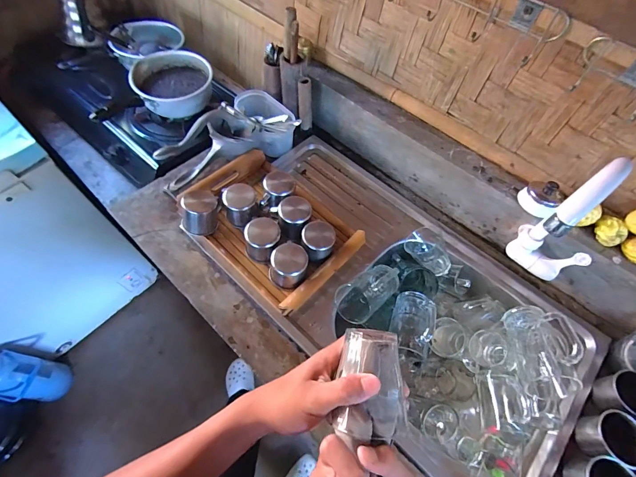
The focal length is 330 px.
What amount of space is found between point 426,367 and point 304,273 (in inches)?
12.29

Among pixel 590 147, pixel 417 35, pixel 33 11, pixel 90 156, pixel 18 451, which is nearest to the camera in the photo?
pixel 590 147

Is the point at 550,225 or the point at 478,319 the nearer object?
the point at 550,225

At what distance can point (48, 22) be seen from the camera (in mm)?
1063

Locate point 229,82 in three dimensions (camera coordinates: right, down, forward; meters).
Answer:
(-0.287, -0.509, 1.071)

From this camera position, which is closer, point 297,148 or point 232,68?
point 297,148

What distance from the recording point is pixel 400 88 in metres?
0.74

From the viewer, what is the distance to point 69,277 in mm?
1172

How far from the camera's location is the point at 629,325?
58.2cm

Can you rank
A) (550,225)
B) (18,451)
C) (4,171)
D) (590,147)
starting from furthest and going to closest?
(18,451), (4,171), (590,147), (550,225)

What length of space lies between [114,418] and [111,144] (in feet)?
3.44

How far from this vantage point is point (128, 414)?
1.26m

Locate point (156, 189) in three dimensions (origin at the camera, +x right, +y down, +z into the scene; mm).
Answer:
(-364, -111, 741)

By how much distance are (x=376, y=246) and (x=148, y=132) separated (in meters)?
0.68

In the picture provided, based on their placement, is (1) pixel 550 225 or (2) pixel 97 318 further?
(2) pixel 97 318

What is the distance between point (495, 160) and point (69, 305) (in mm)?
1475

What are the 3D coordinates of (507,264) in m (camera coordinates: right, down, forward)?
(0.396, 0.055, 0.687)

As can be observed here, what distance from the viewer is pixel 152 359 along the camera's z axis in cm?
135.8

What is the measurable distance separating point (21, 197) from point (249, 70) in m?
0.72

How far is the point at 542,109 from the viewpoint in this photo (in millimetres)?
584

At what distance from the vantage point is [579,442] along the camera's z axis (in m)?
0.52

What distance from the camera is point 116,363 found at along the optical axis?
4.446ft

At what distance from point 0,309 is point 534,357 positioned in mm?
1484
